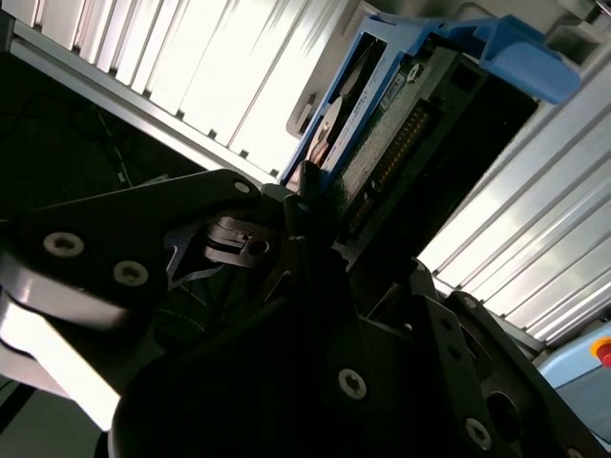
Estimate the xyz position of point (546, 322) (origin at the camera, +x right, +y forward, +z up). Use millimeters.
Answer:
(325, 502, -129)

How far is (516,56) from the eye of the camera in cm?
8.3

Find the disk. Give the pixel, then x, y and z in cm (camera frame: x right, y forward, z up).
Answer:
[395,130], at (2.6, 10.6, 2.7)

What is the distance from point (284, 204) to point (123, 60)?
13.98 inches

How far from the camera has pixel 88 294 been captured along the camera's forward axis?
2.51 inches

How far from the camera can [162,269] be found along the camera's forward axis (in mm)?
74

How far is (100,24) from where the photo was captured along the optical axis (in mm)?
368

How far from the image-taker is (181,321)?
168.0 cm

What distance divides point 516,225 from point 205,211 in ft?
1.430

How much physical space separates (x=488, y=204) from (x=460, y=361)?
0.387 metres

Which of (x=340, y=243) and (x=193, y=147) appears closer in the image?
(x=340, y=243)

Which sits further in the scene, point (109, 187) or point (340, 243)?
point (109, 187)

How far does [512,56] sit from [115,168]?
1.459 meters

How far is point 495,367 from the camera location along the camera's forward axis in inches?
4.09

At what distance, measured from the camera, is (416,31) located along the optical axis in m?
0.115

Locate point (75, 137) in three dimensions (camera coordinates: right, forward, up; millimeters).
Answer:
(-792, 1297, 310)

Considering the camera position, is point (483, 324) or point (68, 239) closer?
point (68, 239)

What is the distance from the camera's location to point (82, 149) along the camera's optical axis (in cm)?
131.4
